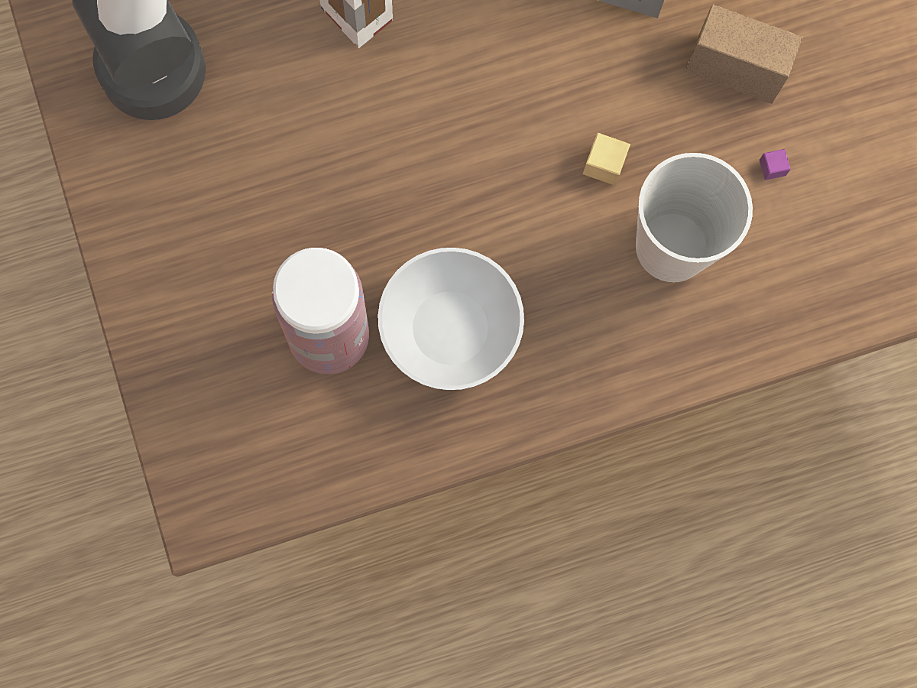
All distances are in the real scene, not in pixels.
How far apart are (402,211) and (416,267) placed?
0.060 meters

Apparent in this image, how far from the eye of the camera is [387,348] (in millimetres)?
1110

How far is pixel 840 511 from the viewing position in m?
1.747

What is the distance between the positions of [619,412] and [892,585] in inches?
28.93

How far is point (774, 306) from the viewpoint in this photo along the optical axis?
1162 mm

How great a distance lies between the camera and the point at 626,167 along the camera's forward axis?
1183mm

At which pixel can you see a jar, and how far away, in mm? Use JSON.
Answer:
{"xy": [321, 310], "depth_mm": 1000}

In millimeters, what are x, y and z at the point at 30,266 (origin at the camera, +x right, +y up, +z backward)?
(-508, 92, -1786)

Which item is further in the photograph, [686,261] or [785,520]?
[785,520]

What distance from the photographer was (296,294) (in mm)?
1002

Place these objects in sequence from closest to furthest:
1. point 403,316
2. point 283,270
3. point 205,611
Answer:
point 283,270 → point 403,316 → point 205,611

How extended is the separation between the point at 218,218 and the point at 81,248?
10.8cm

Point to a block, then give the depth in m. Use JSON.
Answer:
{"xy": [606, 159], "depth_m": 1.155}

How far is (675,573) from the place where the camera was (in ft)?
5.667

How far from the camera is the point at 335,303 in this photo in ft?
3.284

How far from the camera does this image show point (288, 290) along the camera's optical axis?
39.46 inches

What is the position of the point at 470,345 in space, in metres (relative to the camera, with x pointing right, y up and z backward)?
(0.009, -0.001, -1.145)

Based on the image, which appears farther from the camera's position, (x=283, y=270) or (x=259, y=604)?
(x=259, y=604)

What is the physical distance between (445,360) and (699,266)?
0.205 m
